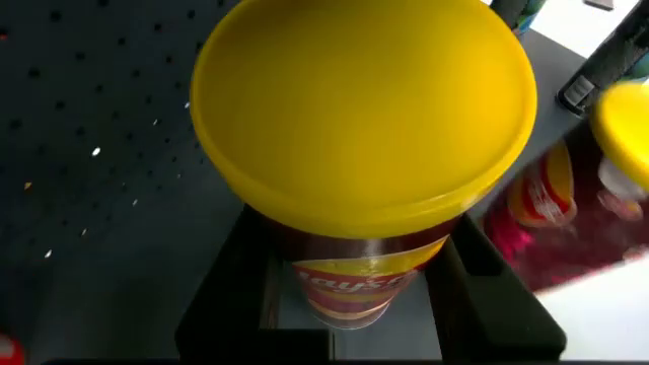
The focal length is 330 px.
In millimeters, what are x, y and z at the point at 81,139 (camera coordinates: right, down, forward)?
(-185, -37, 248)

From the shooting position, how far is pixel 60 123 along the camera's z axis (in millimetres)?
230

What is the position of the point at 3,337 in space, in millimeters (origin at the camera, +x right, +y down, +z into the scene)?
(-247, 114, 252)

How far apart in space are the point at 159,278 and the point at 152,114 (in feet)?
0.461

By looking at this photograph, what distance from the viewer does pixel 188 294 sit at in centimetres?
27.8

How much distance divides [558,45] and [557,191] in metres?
0.505

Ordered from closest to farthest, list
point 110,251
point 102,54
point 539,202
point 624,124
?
point 624,124 < point 539,202 < point 102,54 < point 110,251

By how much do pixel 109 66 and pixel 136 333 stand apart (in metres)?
0.203

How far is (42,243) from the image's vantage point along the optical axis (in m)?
0.277

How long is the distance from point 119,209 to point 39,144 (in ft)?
0.312

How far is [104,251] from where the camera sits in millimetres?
295

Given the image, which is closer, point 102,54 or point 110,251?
point 102,54

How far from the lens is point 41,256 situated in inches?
11.11

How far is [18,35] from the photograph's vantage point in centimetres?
18.8

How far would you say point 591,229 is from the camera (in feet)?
0.512

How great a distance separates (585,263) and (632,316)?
0.242m

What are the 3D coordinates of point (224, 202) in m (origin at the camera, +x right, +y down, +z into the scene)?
(-0.100, 0.014, 0.328)

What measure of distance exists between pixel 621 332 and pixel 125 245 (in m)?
0.467

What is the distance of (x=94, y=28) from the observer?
21.1 cm

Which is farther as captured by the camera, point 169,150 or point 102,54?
point 169,150

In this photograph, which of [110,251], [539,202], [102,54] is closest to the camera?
[539,202]

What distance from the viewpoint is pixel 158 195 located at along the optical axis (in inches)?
12.93

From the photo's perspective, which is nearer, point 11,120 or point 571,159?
point 571,159
